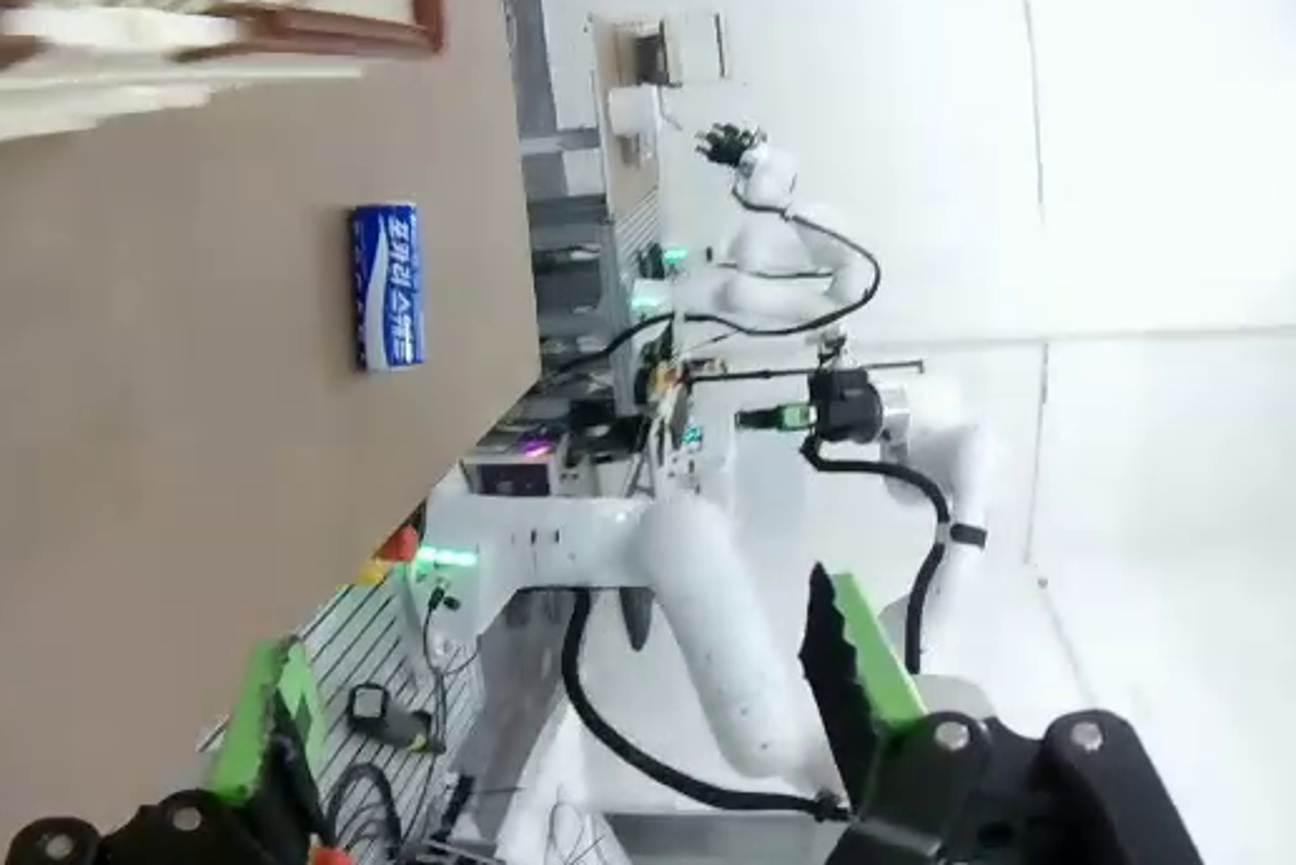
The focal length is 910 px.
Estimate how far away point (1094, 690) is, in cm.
302.9
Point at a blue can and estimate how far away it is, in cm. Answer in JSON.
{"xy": [384, 231], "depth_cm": 69.8}
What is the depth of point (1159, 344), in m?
3.47
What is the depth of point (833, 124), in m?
3.64
